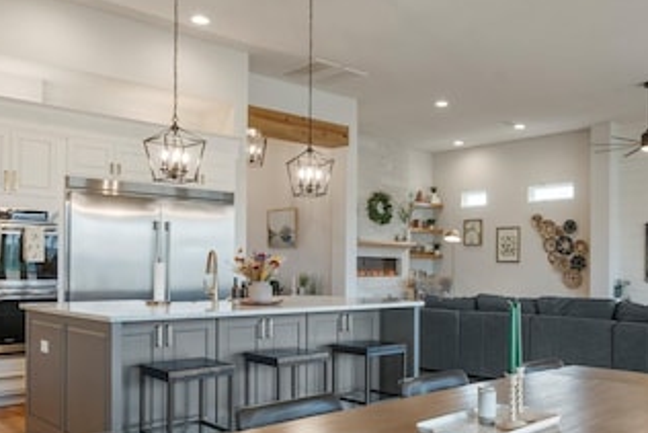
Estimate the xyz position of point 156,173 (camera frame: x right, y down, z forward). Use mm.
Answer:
(-1306, -321, 5443)

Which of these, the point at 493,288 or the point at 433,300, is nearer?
the point at 433,300

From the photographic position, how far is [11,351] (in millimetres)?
5677

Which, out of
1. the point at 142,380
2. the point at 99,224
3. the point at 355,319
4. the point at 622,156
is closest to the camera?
the point at 142,380

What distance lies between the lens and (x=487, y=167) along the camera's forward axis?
38.0 ft

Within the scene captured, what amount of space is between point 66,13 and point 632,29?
502 cm

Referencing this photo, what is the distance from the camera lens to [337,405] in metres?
2.27

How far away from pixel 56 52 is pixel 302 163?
2.34m

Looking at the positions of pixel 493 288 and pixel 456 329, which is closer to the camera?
pixel 456 329

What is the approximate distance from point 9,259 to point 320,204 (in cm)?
430

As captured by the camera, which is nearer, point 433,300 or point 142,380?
point 142,380

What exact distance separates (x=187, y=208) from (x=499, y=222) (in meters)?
6.44

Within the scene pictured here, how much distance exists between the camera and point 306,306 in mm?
4557

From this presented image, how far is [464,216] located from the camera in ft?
38.8

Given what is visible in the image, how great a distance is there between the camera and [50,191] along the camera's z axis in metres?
5.91

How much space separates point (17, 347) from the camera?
18.7 ft

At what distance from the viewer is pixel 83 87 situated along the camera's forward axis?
22.2 feet

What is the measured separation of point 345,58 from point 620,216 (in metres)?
5.30

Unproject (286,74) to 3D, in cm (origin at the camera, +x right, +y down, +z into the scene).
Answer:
(-40, -159, 776)

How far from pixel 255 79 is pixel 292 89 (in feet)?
1.59

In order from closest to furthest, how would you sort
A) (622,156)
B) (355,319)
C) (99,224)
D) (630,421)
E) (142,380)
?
1. (630,421)
2. (142,380)
3. (355,319)
4. (99,224)
5. (622,156)

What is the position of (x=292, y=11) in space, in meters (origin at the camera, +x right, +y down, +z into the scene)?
(-0.24, -1.74, 5.87)

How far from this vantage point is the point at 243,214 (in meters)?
6.99
